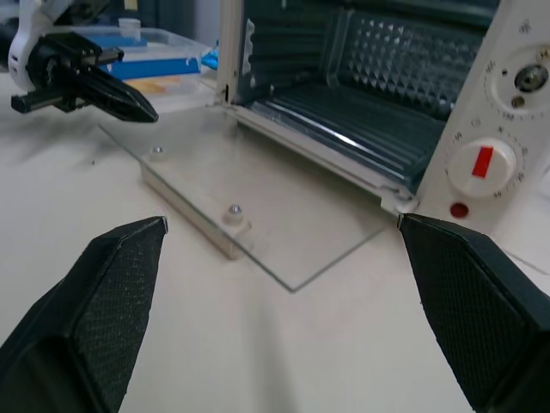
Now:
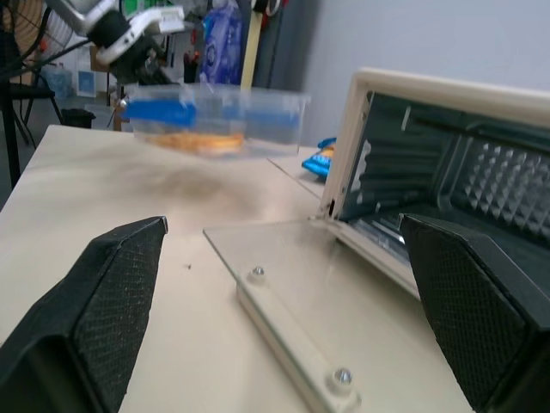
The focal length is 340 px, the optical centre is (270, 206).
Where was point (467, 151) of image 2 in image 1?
[347, 27]
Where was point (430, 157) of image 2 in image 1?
[316, 35]
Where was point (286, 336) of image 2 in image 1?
[189, 198]
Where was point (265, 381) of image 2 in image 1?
[177, 234]
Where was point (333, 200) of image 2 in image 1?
[226, 86]
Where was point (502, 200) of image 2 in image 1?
[378, 70]
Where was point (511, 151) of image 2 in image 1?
[383, 22]
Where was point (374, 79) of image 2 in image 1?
out of view
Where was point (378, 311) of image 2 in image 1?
[274, 174]
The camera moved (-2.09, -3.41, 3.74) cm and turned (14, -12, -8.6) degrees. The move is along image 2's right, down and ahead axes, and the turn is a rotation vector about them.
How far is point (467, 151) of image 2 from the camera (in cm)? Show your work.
Match in image 1: (347, 27)
Lens distortion: small
With the camera's turn undone = (347, 27) rotated by (-14, 12, 8.6) degrees = (436, 131)
Shift in x = 436 - 467 = -31 px
Pixels from centre = 436 - 270 = 166 px
Depth = (focal length * move right - pixels from centre * move ahead) / shift = (340 * (-2.09) - 166 * 3.74) / (-31) = (-710.6 - 620.84) / (-31) = -1331.44 / (-31) = 42.9 cm
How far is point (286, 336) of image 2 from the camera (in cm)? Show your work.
Match in image 1: (189, 198)
Lens distortion: small
With the camera's turn undone = (189, 198) rotated by (-14, 12, 8.6) degrees = (257, 275)
Shift in y = 275 - 336 = -61 px
Pixels from centre = 275 - 206 = 69 px
Depth = (focal length * move down - pixels from centre * move ahead) / shift = (340 * (-3.41) - 69 * 3.74) / (-61) = (-1159.4 - 258.06) / (-61) = -1417.46 / (-61) = 23.2 cm
